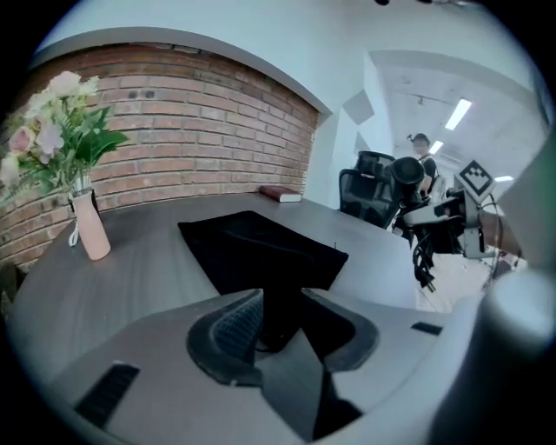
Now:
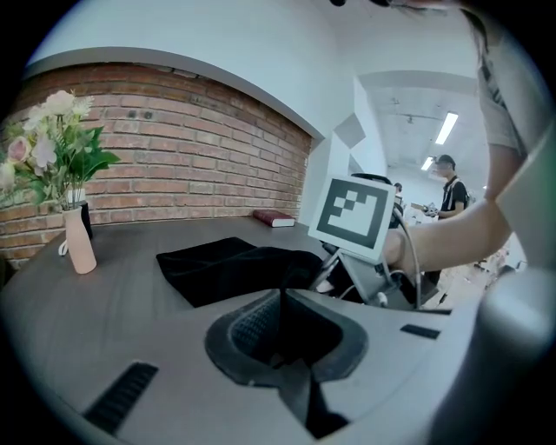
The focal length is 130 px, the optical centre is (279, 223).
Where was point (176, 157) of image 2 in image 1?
[181, 135]
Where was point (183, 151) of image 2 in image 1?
[188, 128]
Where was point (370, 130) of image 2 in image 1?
[379, 108]
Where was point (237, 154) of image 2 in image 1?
[243, 129]
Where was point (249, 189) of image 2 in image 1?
[256, 164]
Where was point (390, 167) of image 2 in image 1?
[397, 147]
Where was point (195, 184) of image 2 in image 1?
[202, 161]
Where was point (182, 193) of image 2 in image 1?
[189, 170]
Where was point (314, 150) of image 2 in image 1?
[320, 125]
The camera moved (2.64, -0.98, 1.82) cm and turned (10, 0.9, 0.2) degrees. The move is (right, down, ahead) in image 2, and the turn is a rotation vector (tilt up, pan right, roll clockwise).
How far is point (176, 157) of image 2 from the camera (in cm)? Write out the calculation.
In image 1: (181, 135)
Lens distortion: too large to triangulate
Depth ≈ 43.8 cm
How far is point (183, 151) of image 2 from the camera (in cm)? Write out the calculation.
In image 1: (188, 128)
Lens distortion: too large to triangulate
Depth ≈ 44.9 cm
